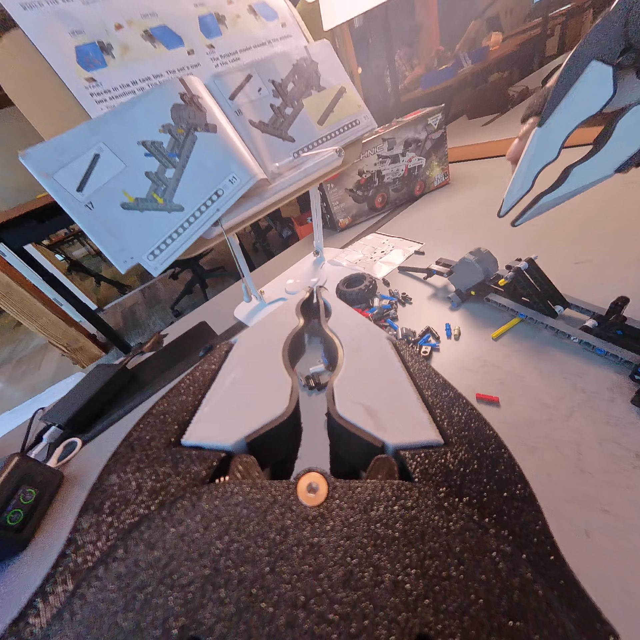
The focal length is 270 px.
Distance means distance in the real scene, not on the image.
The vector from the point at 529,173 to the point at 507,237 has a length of 17.5 cm.
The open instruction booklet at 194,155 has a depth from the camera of 27.4 cm.
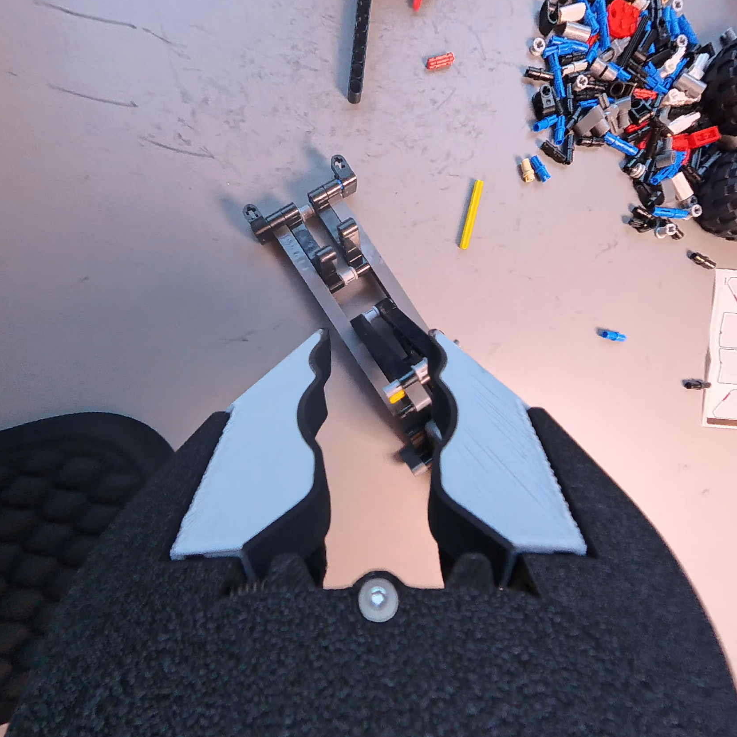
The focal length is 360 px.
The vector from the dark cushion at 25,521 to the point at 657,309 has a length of 36.2 cm.
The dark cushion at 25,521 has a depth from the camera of 16.4 cm.
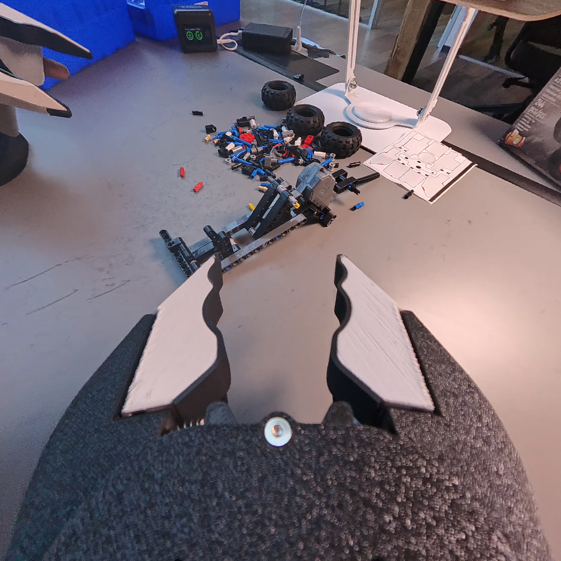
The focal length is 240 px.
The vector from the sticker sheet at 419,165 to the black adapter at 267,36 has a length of 46.1 cm.
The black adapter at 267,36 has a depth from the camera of 50.2 cm.
